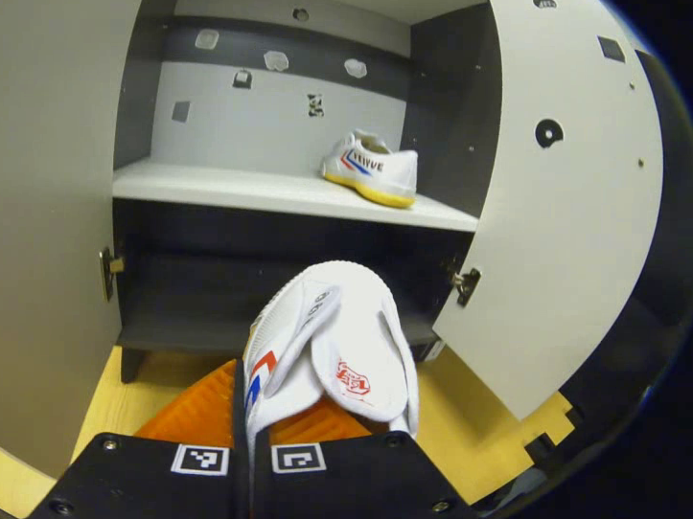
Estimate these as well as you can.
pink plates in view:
No.
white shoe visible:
Yes.
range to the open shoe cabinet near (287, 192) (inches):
12.2
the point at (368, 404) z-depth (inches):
4.4
